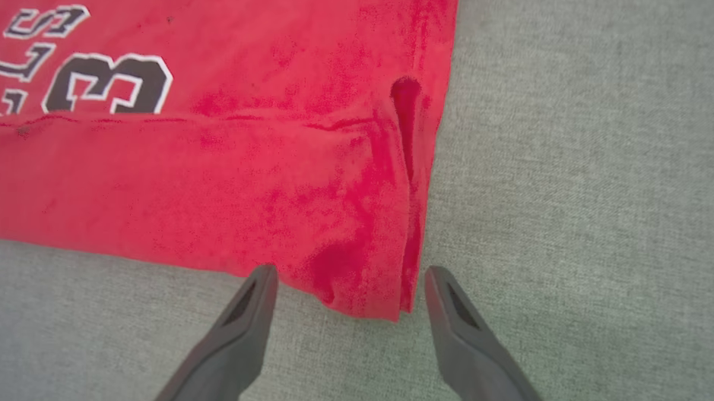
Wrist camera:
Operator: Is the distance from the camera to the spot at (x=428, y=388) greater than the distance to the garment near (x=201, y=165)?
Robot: no
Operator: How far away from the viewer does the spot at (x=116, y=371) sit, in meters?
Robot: It's roughly 0.166 meters from the lens.
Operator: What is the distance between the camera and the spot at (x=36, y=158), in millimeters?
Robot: It's about 193 millimeters away.
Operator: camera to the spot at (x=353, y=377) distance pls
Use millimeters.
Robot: Somewhere near 146 millimeters.
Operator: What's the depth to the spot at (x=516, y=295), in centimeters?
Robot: About 14.4 centimeters from the camera.
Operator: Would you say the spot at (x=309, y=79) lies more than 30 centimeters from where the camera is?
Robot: no
